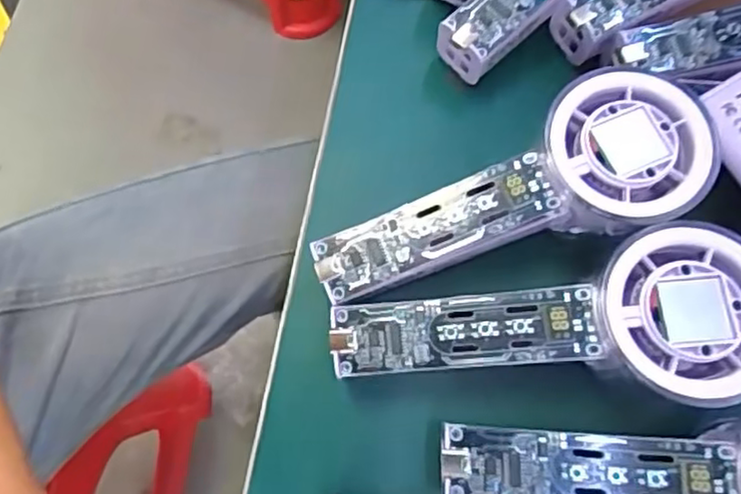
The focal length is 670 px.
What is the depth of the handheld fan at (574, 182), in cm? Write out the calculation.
Edge pixels: (309, 247), (714, 128)
True size ≈ 15.9 cm
Size in pixels = √((714 - 309)² + (247 - 128)²) = 422 px
Depth = focal length · true size / size in pixels = 670 · 15.9 / 422 = 25.2 cm
